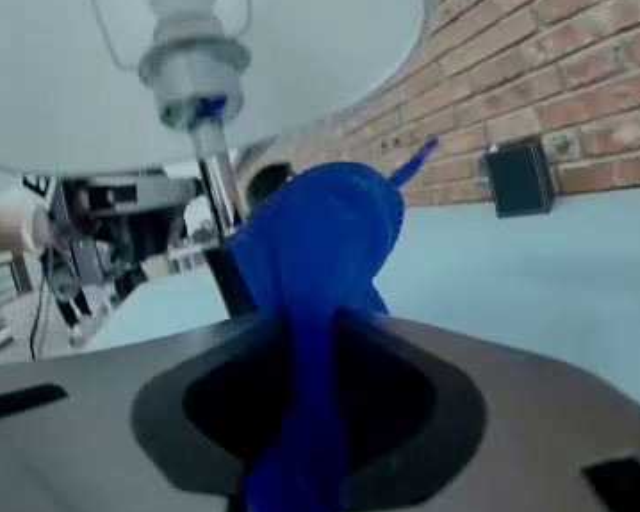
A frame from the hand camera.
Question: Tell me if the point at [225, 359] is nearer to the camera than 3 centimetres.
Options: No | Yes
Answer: No

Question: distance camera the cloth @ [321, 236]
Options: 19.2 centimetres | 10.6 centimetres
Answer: 10.6 centimetres

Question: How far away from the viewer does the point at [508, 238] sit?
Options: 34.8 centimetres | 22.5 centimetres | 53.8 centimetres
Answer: 34.8 centimetres

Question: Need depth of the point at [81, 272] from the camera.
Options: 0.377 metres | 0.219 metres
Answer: 0.219 metres

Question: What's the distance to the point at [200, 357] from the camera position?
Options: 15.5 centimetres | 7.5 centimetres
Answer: 7.5 centimetres

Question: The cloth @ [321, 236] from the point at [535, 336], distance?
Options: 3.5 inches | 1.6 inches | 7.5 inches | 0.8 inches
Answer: 7.5 inches

